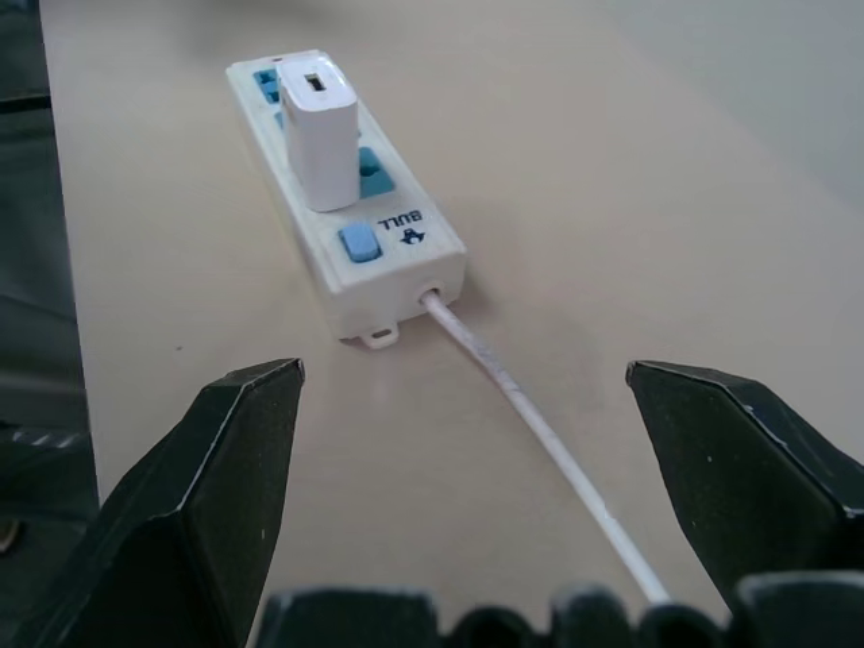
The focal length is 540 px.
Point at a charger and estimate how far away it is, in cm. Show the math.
Pixel: (320, 130)
Opposite edges: (313, 52), (332, 210)
Apparent size = √((332 − 313)² + (210 − 52)²) = 159 px
Physical size ≈ 6.0 cm
Depth = focal length × physical size ÷ apparent size = 540 × 6.0 ÷ 159 = 20.4 cm
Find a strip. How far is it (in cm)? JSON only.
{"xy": [354, 258], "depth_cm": 19.9}
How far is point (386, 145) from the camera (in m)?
0.243
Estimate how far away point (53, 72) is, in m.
0.327
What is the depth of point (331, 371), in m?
0.215
